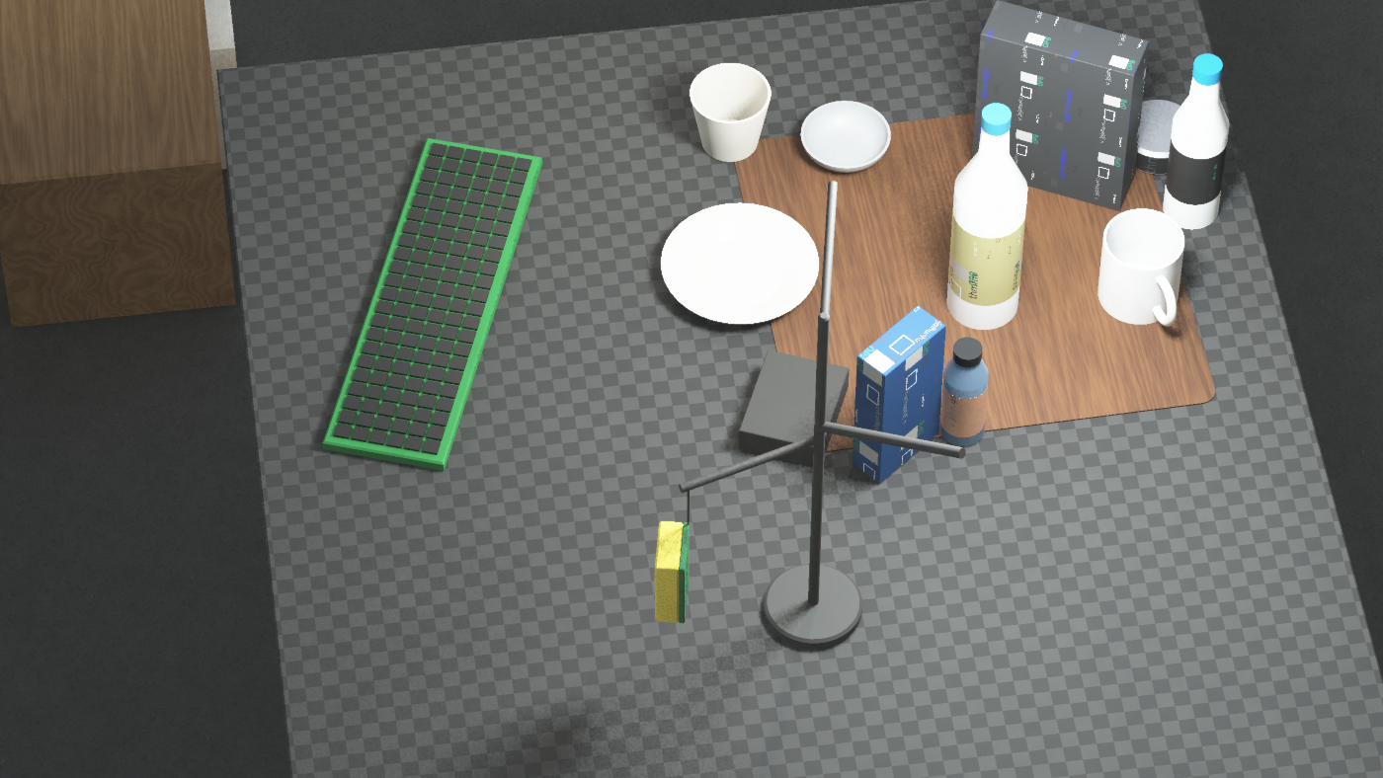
### What depth does the camera see the plate located at [740, 263] at? A rough figure will do.
About 5.5m

### distance camera the bowl located at [846, 136]
A rough figure will do.
About 5.6m

### How far is the spot at [923, 231] from me, looking through this camera? A rough figure will do.
About 5.5m

### Estimate the distance between the camera and the bottle located at [1197, 149]. A rough figure will do.
About 5.4m

### For my depth test, please say which of the spot at [1158, 482] and the spot at [34, 121] is the farther object.
The spot at [34, 121]

